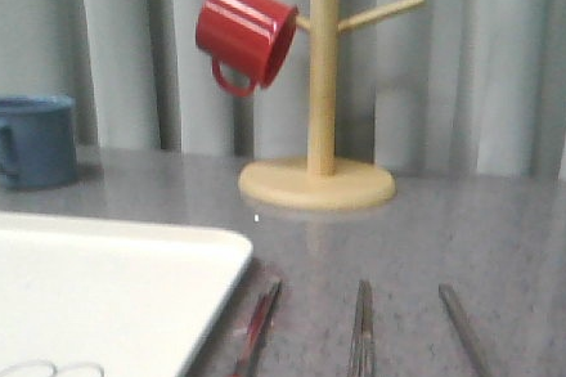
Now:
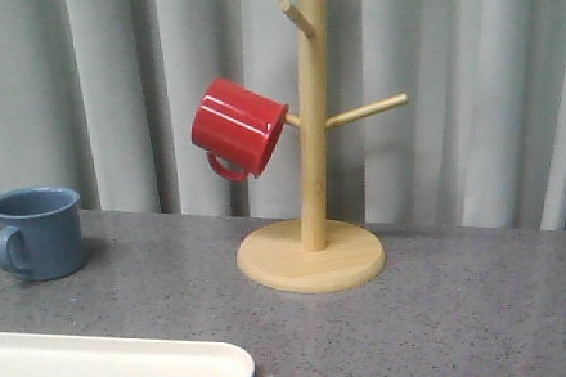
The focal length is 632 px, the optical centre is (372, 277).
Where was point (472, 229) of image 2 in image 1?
[487, 176]
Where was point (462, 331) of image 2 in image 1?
[479, 243]
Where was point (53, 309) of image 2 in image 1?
[38, 208]
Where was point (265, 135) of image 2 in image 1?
[271, 37]
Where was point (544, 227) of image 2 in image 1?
[563, 175]
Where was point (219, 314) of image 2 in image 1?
[217, 220]
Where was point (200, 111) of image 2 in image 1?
[204, 10]
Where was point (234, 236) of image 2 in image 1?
[236, 168]
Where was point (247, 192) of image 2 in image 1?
[252, 132]
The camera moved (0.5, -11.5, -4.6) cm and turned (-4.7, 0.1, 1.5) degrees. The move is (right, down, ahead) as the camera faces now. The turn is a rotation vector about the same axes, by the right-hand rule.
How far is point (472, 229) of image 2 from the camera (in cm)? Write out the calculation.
Same point in image 1: (487, 176)
Lens distortion: small
Corrected for the turn = (487, 176) rotated by (4.7, -0.1, -1.5) degrees = (484, 119)
Shift in y = 119 - 229 = -110 px
Pixels from centre = 119 - 277 = -158 px
Depth = (focal length * move down - pixels from centre * move ahead) / shift = (632 * (-11.5) - (-158) * (-4.6)) / (-110) = (-7268 - 726.8) / (-110) = -7994.8 / (-110) = 72.7 cm
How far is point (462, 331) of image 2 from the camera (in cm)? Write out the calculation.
Same point in image 1: (479, 243)
Lens distortion: small
Corrected for the turn = (479, 243) rotated by (4.7, -0.1, -1.5) degrees = (477, 188)
Shift in y = 188 - 331 = -143 px
Pixels from centre = 188 - 277 = -89 px
Depth = (focal length * move down - pixels from centre * move ahead) / shift = (632 * (-11.5) - (-89) * (-4.6)) / (-143) = (-7268 - 409.4) / (-143) = -7677.4 / (-143) = 53.7 cm
